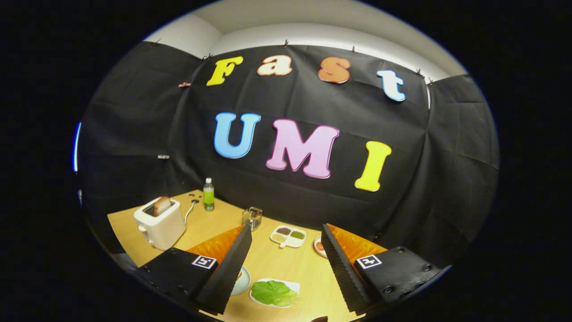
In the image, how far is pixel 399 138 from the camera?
0.62m

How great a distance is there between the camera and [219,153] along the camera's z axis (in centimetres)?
86.1

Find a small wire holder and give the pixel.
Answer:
(252, 217)

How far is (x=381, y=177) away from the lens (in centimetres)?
67.0

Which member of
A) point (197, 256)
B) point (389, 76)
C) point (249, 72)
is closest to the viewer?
point (197, 256)

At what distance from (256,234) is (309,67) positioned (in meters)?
1.09

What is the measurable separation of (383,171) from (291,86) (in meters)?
0.75

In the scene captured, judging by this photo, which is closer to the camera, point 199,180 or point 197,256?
point 197,256

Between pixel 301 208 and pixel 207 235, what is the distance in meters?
0.52

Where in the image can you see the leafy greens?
(273,293)

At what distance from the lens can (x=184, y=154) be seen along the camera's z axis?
3.121 ft

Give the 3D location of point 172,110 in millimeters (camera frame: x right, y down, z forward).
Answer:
(-990, -548, 840)

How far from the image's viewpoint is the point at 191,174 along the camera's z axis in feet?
3.10

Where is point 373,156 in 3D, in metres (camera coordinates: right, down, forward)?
(0.431, -0.063, 0.669)

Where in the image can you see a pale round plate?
(242,281)

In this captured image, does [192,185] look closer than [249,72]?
No

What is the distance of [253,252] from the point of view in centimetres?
46.5

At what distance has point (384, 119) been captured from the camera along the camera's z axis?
0.63m

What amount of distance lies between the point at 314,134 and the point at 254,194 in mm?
515

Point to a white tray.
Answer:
(292, 285)

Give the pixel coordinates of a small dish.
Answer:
[319, 247]

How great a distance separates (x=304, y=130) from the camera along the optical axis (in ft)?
2.41

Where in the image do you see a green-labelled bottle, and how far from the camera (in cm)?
(208,194), 69.2 cm
